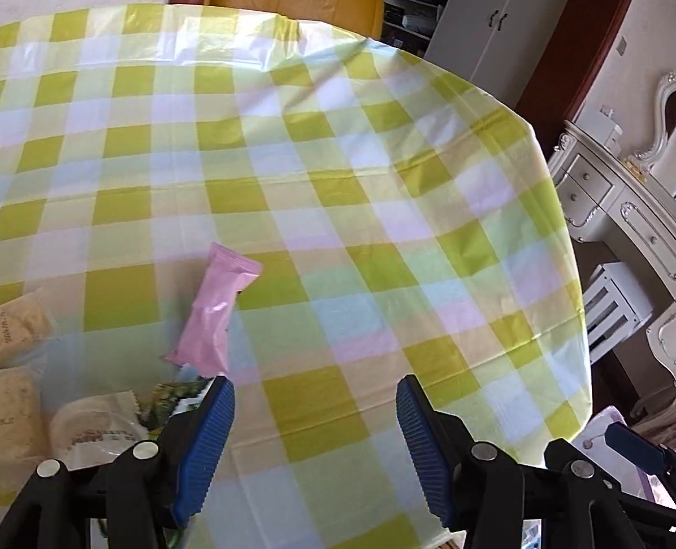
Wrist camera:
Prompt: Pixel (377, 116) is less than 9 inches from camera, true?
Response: no

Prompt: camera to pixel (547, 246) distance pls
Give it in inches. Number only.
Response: 13.1

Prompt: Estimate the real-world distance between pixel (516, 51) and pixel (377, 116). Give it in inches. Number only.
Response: 65.6

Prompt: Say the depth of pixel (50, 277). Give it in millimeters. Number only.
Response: 200

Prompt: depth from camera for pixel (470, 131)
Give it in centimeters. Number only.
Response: 38.7

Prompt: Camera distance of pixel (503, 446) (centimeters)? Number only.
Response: 23.0

